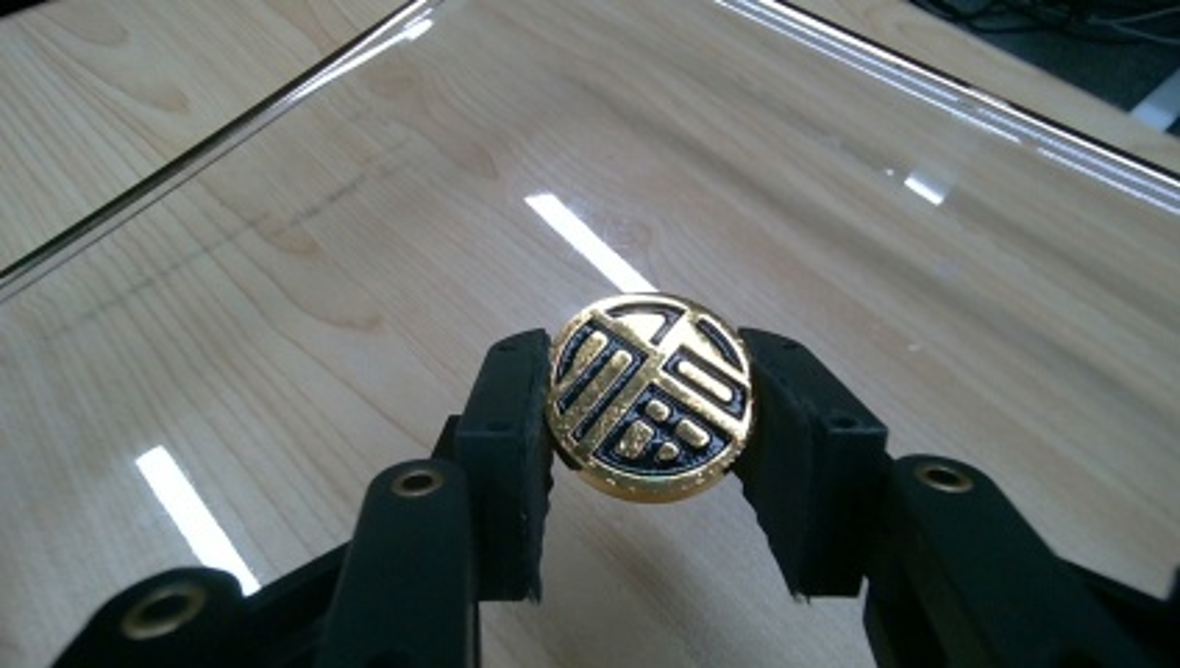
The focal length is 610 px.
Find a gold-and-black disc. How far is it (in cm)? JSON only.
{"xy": [655, 391], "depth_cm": 9.0}
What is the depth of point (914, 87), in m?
0.220
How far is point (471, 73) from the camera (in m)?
0.217
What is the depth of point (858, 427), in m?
0.071
